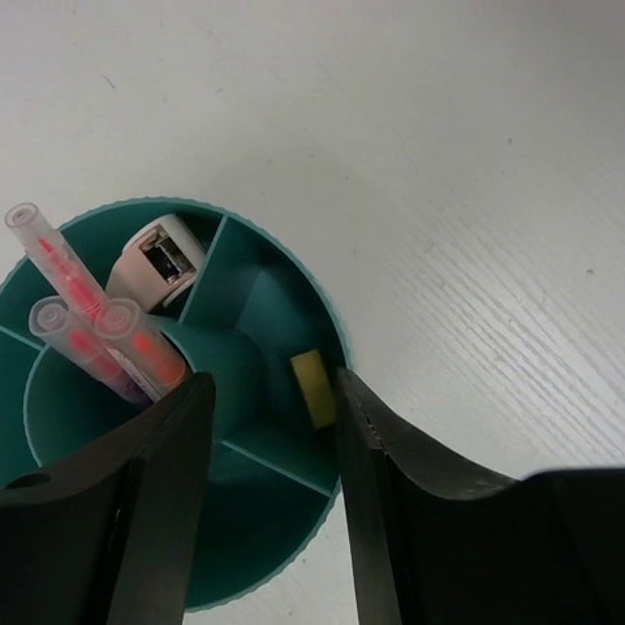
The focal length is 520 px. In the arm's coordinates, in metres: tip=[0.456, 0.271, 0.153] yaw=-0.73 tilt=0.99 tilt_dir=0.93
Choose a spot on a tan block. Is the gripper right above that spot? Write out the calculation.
Tan block: pixel (313, 388)
Going straight down, the gripper lands at: (303, 379)
Error right in the picture ~ 0.003 m
Error up in the picture ~ -0.004 m
Picture right, in the arm's axes = (cos(yaw), sin(yaw)) = (cos(-0.73), sin(-0.73)) = (0.745, -0.667)
Picture up, in the arm's axes = (-sin(yaw), cos(yaw)) = (0.667, 0.745)
Move = error right * picture right + error up * picture up = 0.003 * (0.745, -0.667) + (-0.004) * (0.667, 0.745) = (0.000, -0.005) m
New position = tip + move = (0.456, 0.271) + (0.000, -0.005) = (0.456, 0.266) m
Distance to move = sqrt(0.000**2 + (-0.005)**2) = 0.005 m
Lined up (within 0.02 m)? 0.005 < 0.02, so yes
